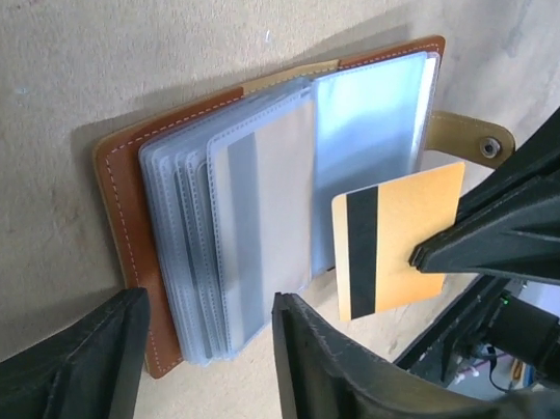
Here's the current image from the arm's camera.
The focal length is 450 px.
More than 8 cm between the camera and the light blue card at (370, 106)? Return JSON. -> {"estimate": true}
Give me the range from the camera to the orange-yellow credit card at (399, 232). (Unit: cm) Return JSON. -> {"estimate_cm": 19.9}
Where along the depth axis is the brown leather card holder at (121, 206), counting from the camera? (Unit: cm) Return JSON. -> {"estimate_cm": 12.8}
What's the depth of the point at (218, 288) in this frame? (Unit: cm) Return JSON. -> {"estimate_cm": 15.5}
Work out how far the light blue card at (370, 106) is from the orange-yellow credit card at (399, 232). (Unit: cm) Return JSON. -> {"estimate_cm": 5.5}
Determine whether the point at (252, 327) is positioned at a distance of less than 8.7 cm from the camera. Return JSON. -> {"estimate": false}
